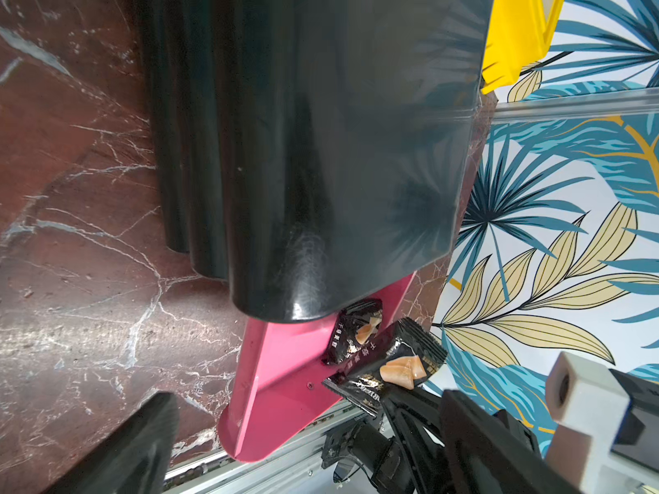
1. Calculate the distance from the surface at (43, 143) to the surface at (352, 179). Report lengths in inches.
8.4 inches
2. How far does the camera sit from the surface at (352, 179), in inches?
5.1 inches
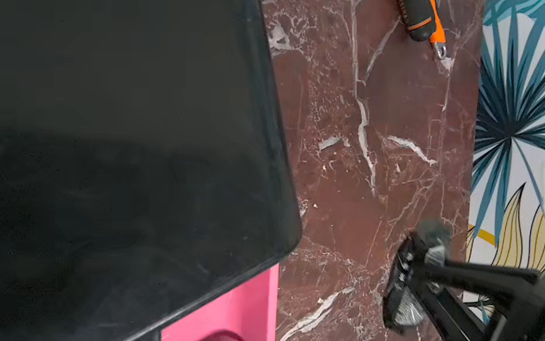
3. Calculate the distance from the surface at (192, 99) to the surface at (15, 178). Report lengths in inches.
2.0 inches
4. How far does the camera sit from the surface at (18, 112), in inches?
4.6 inches
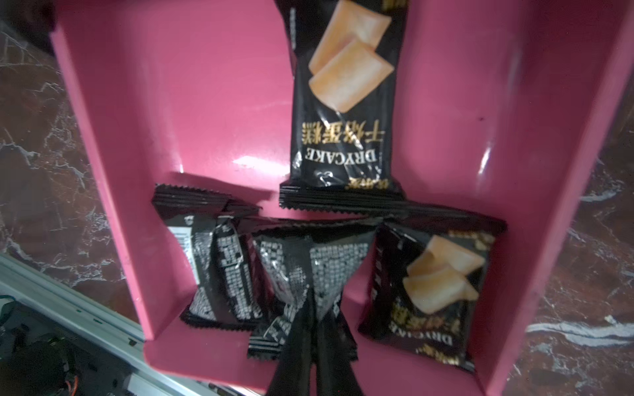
5. Calculate the distance from the surface at (449, 380) to the surface at (504, 339). Report lengths in inches.
1.3 inches
6. How far does the camera sit from the surface at (504, 339), in inches?
3.4 inches
